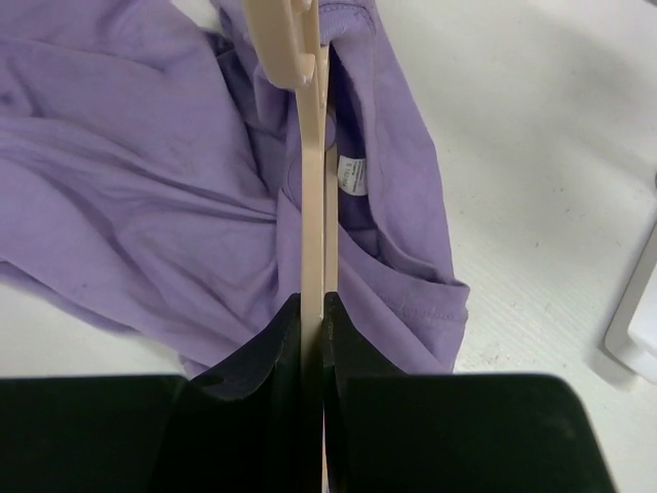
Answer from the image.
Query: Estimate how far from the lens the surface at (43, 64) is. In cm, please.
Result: 29.3
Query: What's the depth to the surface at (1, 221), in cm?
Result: 24.4
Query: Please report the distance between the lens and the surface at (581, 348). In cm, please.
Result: 26.9
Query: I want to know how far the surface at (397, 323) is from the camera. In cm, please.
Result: 23.2
